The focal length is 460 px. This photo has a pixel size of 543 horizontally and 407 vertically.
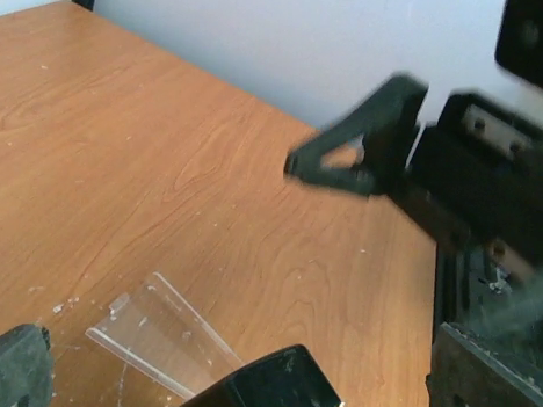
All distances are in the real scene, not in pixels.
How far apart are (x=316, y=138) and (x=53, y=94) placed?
0.460 m

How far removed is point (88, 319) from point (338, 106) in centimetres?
53.5

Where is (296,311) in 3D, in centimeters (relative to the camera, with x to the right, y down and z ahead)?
(2.3, 10.4, 44.5)

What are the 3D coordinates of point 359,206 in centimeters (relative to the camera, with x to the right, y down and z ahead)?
(11.7, 0.4, 62.2)

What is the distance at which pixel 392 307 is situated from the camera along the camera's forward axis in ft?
1.653

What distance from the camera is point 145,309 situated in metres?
0.380

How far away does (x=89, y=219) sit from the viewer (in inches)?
16.70

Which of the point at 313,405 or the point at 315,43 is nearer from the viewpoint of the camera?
the point at 313,405

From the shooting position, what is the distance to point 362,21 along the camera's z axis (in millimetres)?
675

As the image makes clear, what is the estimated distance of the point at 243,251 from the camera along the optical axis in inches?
18.72

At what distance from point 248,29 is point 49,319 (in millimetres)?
557

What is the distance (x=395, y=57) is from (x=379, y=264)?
32.7 cm

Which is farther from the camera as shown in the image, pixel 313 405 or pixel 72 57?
pixel 72 57

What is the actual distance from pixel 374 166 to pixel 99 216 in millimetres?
295

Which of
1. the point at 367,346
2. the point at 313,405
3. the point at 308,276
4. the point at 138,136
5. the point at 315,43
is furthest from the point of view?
the point at 315,43

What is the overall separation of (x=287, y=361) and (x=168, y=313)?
0.810ft

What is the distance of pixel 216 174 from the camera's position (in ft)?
1.811

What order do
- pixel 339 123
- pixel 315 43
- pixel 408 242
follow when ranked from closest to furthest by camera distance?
1. pixel 339 123
2. pixel 408 242
3. pixel 315 43

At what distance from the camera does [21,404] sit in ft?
0.265

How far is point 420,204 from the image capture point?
238mm

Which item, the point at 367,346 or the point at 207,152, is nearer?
the point at 367,346

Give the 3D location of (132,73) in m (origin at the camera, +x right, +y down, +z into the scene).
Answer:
(-0.204, -0.191, 0.647)

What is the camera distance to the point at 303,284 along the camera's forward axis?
18.72 inches
